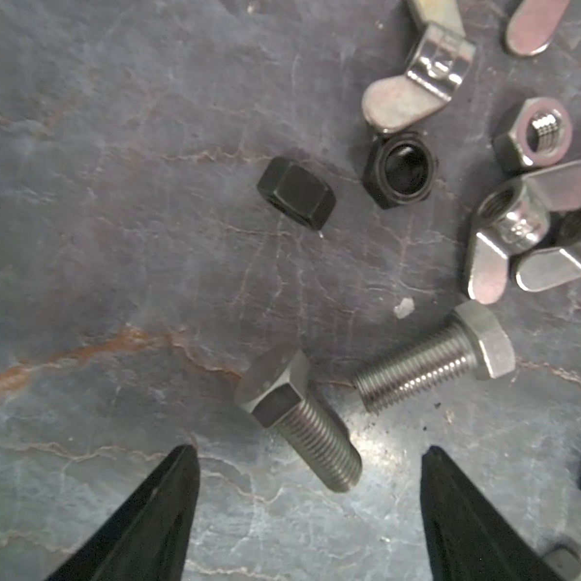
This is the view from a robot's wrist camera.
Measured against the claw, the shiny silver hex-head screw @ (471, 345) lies right.
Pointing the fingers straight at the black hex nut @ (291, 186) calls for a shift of 0.003 m to the left and 0.069 m up.
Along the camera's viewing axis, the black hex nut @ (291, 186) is 0.090 m out.
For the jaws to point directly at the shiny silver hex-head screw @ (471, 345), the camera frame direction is up.
